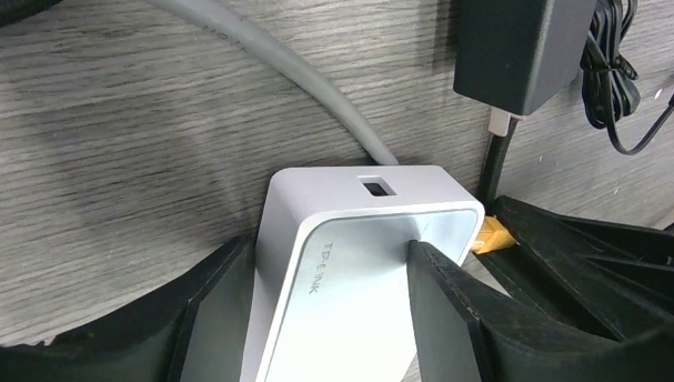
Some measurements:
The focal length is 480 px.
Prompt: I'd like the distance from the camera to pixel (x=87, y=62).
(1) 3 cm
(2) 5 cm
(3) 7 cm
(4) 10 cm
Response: (4)

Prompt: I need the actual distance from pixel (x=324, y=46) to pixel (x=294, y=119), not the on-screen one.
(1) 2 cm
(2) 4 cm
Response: (1)

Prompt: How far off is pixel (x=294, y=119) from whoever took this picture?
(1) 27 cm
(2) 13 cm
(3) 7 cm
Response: (2)

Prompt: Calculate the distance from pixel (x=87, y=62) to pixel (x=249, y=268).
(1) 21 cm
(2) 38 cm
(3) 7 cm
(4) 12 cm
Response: (3)

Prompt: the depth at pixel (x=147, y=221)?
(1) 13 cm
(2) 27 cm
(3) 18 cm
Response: (1)

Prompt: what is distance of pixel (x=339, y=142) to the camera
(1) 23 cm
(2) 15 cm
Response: (2)

